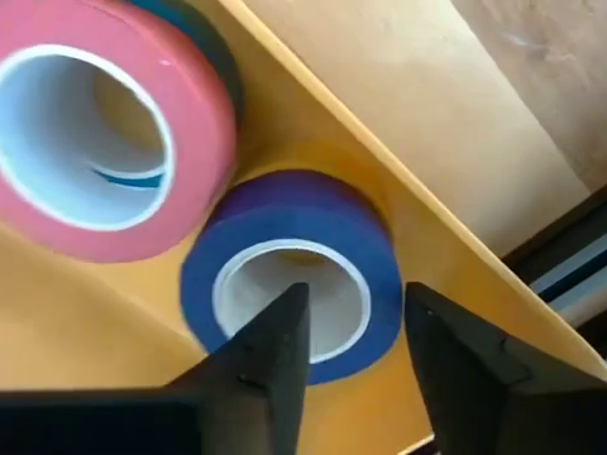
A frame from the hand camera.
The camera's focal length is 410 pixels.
Query: If the next step is backing off from the pink roll at (30,137), which way, left or right in the camera image, should the gripper head?
Result: right
Query: Counting pixel columns from the left edge, does the pink roll at (30,137) sit in a lower-numbered column than the blue tape roll at (295,210)?
Result: yes
